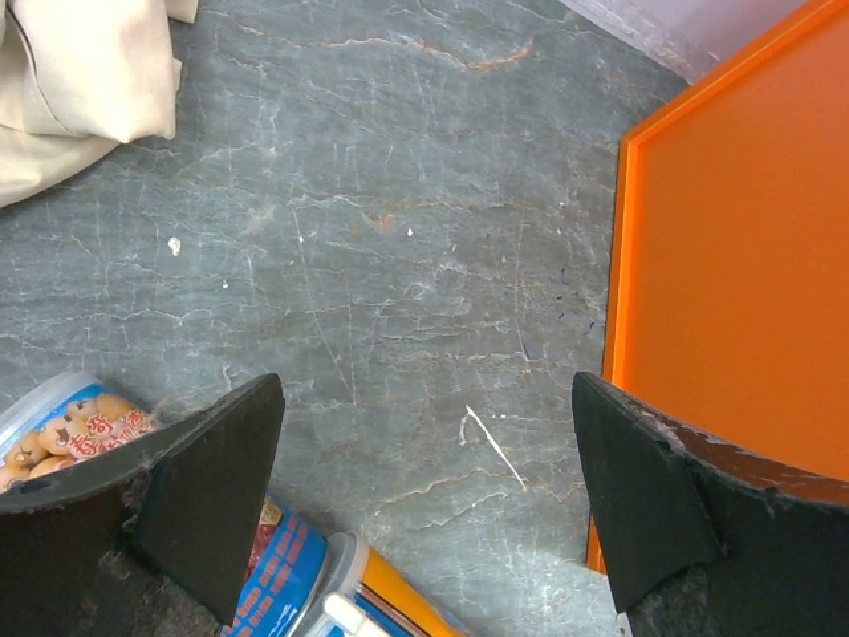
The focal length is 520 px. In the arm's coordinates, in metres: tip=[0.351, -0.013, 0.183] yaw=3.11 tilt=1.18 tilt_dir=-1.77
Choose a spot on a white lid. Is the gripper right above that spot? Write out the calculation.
White lid: pixel (33, 408)
Going straight down, the gripper lands at: (318, 423)
Error right in the image ≈ -0.122 m
Error up in the image ≈ 0.000 m
Image right, in the arm's axes = (cos(yaw), sin(yaw)) = (cos(3.11), sin(3.11)) = (-1.000, 0.032)
Image up, in the arm's axes = (-sin(yaw), cos(yaw)) = (-0.032, -1.000)
Move = error right * image right + error up * image up = -0.122 * (-1.000, 0.032) + 0.000 * (-0.032, -1.000) = (0.122, -0.004) m
Target = tip + move = (0.351, -0.013) + (0.122, -0.004) = (0.473, -0.017) m
Distance to move = sqrt(0.122^2 + (-0.004)^2) = 0.122 m
Lined up (within 0.02 m)? 0.122 >= 0.02, so no
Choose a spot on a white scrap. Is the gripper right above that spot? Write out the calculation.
White scrap: pixel (472, 414)
Going straight down, the gripper lands at: (318, 423)
Error right in the image ≈ 0.101 m
Error up in the image ≈ 0.008 m
Image right, in the arm's axes = (cos(yaw), sin(yaw)) = (cos(3.11), sin(3.11)) = (-1.000, 0.032)
Image up, in the arm's axes = (-sin(yaw), cos(yaw)) = (-0.032, -1.000)
Move = error right * image right + error up * image up = 0.101 * (-1.000, 0.032) + 0.008 * (-0.032, -1.000) = (-0.101, -0.005) m
Target = tip + move = (0.351, -0.013) + (-0.101, -0.005) = (0.250, -0.018) m
Distance to move = sqrt((-0.101)^2 + (-0.005)^2) = 0.101 m
Lined up (within 0.02 m)? 0.101 >= 0.02, so no
